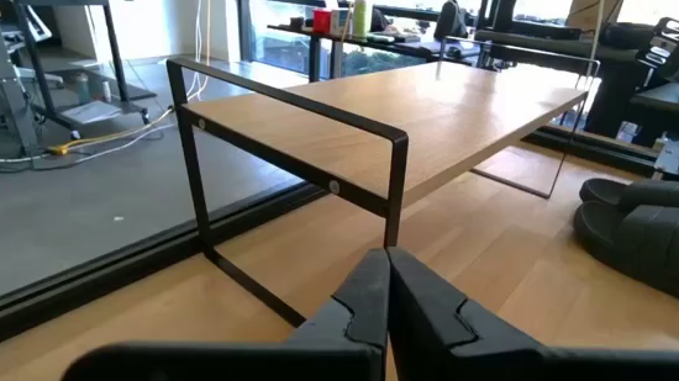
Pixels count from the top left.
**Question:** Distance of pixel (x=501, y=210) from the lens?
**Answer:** approx. 0.50 m

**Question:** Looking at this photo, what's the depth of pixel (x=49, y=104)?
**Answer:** approx. 2.89 m

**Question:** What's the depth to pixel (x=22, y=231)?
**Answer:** approx. 1.81 m

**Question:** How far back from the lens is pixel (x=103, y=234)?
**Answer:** approx. 1.82 m

